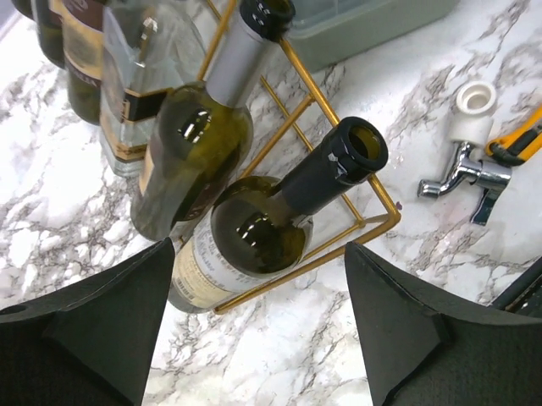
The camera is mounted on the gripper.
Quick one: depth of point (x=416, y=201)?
14.6 inches
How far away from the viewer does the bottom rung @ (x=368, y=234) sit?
7.5 inches
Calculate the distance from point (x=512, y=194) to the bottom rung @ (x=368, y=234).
10.3 inches
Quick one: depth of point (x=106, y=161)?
17.3 inches
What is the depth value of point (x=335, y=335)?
14.8 inches
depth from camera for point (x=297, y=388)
14.9 inches
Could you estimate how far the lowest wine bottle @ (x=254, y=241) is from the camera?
8.3 inches
